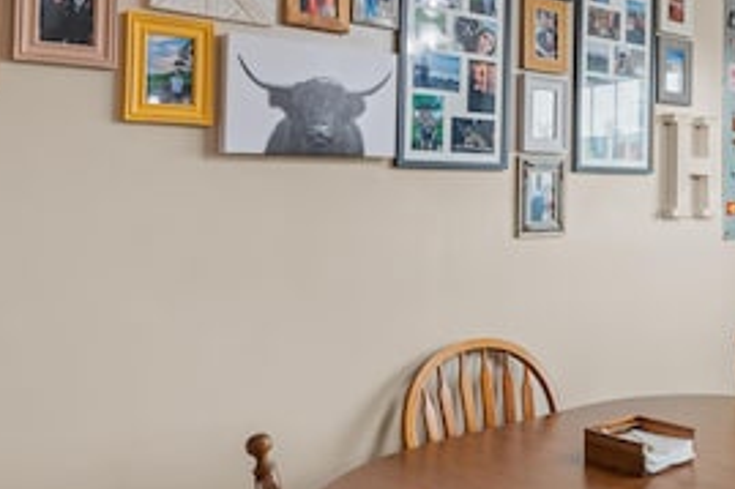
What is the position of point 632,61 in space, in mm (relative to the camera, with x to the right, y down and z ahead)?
(827, -575, 2526)

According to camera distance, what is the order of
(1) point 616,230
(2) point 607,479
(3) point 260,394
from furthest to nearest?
(1) point 616,230
(3) point 260,394
(2) point 607,479

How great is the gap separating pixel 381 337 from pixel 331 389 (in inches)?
6.5

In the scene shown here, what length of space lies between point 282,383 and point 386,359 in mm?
261

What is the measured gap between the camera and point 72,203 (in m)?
1.76

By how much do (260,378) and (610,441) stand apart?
77cm

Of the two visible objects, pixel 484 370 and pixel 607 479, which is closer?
pixel 607 479

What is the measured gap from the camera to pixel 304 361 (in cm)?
203

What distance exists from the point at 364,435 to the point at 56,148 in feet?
3.03

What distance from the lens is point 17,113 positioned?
1.71 meters

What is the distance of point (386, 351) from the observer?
6.98 ft

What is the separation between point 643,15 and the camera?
2542 mm

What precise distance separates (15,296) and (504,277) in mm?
1140

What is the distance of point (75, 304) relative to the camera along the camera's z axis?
178 centimetres

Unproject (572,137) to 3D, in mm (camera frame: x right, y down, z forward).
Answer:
(597, -311, 2399)

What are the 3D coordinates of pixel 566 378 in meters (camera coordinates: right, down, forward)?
(0.58, 0.39, 2.44)

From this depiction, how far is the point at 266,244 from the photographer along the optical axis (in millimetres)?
1965

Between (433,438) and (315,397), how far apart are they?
12.3 inches

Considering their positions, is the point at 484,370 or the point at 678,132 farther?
the point at 678,132

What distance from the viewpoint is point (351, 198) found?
2.06 metres

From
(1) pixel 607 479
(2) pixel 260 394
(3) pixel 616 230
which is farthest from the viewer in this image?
(3) pixel 616 230

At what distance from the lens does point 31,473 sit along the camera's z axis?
1.76 metres
